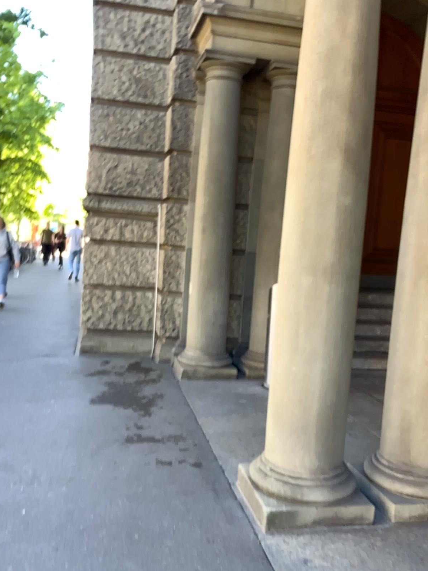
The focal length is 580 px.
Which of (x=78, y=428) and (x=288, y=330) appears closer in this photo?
(x=288, y=330)

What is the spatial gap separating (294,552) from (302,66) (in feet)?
7.45

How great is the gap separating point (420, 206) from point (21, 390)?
3.61 meters

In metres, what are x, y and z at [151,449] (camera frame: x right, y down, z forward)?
(-0.41, 1.08, 3.81)

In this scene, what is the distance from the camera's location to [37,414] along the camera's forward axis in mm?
4394

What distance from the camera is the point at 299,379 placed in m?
2.87

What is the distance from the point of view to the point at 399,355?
312 centimetres

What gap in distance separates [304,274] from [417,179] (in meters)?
0.82

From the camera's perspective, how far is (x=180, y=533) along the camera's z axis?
108 inches

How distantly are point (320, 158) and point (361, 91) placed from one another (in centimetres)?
37

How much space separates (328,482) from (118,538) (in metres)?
1.08

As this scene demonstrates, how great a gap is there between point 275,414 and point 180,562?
0.87 m

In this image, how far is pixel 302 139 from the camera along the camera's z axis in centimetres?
282

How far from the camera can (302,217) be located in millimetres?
2837

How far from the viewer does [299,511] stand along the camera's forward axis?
112 inches

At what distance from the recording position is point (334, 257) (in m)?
2.84

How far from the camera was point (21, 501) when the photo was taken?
3.00m

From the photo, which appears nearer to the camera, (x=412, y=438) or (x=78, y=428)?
(x=412, y=438)

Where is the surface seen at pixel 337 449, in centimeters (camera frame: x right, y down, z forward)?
(65, 86, 302)

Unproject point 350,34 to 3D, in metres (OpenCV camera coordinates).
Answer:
(0.65, -1.19, 2.78)
